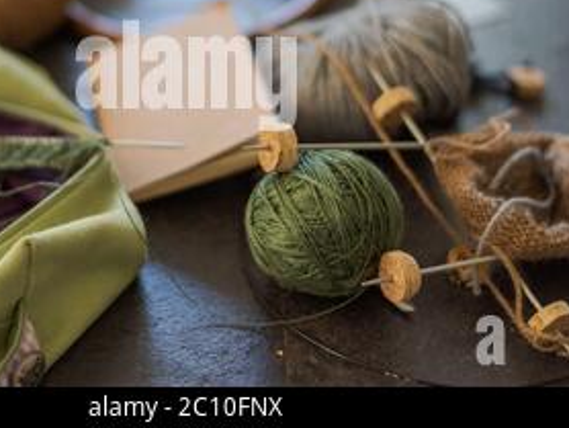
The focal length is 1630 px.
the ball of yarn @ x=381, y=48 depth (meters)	0.863
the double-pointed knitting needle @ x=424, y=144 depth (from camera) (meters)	0.819
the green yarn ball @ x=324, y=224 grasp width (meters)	0.074
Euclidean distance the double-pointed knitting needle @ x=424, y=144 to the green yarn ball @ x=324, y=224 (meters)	0.087
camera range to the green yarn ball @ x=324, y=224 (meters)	0.762
